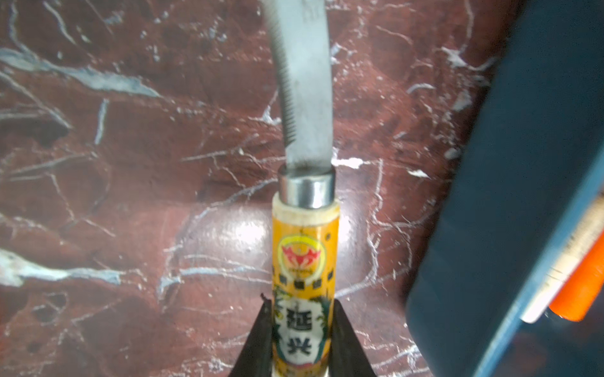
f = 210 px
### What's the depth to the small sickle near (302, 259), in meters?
0.061 meters

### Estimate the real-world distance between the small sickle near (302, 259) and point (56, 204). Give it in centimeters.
13.6 centimeters

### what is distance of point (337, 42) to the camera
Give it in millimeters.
112 millimeters

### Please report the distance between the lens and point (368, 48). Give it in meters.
0.116 meters

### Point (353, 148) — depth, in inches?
5.2 inches

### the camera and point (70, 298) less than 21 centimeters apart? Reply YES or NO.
YES

